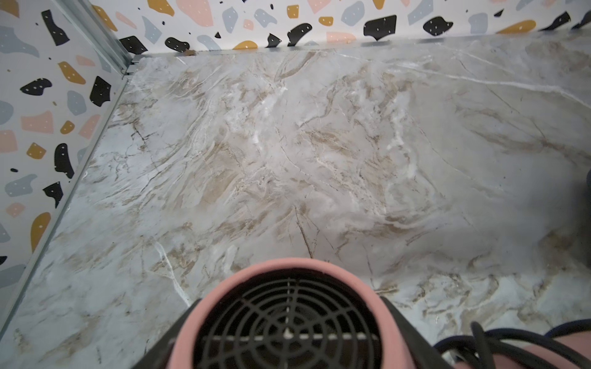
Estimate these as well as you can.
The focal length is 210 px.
What is the distance between the camera and point (527, 275) (inches)?
Answer:
The camera is 8.4 inches from point (527, 275).
Between point (195, 94) and point (144, 262), which is further from where the shot was taken?
Answer:
Point (195, 94), I'd say.
How far off is point (469, 204) from whoever took this picture (inches)?
Answer:
About 9.7 inches from the camera.
